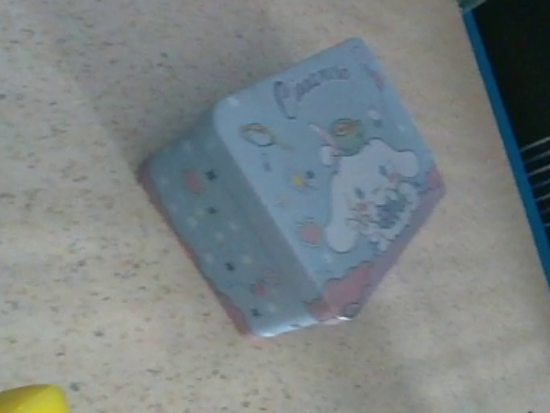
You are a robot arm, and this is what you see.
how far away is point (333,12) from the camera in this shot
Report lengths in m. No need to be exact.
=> 0.53
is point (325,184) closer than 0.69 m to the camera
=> Yes.
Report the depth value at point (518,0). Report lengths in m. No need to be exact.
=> 0.77
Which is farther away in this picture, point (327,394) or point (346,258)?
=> point (327,394)
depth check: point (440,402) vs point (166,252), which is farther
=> point (440,402)
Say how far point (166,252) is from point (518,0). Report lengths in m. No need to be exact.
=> 0.68
